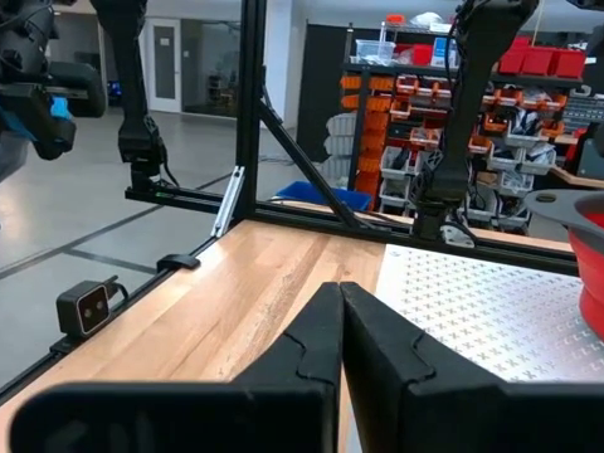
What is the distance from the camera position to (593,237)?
0.769 ft

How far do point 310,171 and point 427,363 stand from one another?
0.715 metres

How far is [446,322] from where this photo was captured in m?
0.274

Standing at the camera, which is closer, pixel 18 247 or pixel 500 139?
pixel 500 139

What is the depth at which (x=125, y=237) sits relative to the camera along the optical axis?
106.46 inches

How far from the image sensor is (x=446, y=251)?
2.466 feet

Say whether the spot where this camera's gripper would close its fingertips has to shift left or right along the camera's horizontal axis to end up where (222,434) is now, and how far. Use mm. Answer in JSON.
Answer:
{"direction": "left", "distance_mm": 16}

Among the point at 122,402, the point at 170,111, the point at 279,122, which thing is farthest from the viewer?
the point at 170,111

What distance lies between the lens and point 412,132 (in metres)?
2.387

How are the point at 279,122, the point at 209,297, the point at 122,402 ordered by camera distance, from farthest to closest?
1. the point at 279,122
2. the point at 209,297
3. the point at 122,402

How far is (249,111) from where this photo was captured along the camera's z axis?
0.758m

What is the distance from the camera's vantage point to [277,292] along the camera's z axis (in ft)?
1.854

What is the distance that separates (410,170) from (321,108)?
2374 mm

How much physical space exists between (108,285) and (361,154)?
2467mm

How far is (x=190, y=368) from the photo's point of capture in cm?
40.9

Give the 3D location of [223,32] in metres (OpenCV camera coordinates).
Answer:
(-1.012, -2.496, 5.189)

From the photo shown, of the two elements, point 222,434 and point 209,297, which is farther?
point 209,297

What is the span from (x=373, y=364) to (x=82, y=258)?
2.661 meters

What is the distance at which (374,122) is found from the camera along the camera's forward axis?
8.718 feet

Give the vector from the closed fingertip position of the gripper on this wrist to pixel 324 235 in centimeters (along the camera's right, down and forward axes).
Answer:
(3.2, -0.1, 67.2)

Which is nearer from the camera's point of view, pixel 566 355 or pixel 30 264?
pixel 566 355

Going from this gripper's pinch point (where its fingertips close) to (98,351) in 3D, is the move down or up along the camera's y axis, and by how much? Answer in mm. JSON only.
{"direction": "down", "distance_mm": 112}

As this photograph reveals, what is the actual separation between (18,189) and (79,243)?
139.9cm

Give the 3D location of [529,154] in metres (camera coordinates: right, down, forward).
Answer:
(1.186, -0.378, 2.123)

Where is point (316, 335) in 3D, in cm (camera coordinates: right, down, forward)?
(0.3, 2.0, 7.3)

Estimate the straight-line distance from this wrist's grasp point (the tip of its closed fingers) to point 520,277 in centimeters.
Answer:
30.2

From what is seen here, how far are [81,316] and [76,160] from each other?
4677mm
